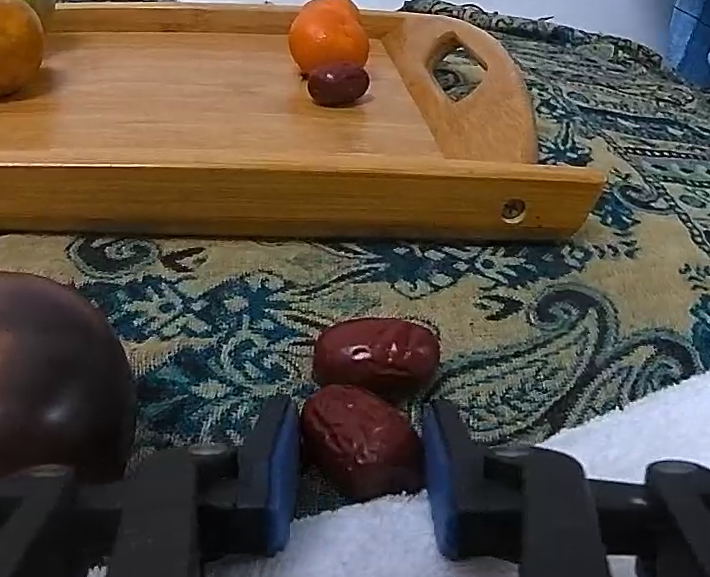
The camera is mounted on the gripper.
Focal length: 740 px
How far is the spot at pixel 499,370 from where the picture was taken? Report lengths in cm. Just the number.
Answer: 20.0
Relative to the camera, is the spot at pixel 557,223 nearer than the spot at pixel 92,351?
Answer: No.
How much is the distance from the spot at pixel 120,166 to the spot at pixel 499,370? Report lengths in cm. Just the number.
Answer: 12.8
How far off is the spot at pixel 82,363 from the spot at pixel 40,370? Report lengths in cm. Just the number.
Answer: 0.9
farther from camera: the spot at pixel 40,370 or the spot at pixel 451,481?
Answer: spot at pixel 40,370
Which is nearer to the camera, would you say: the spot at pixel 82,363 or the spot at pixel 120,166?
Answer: spot at pixel 82,363
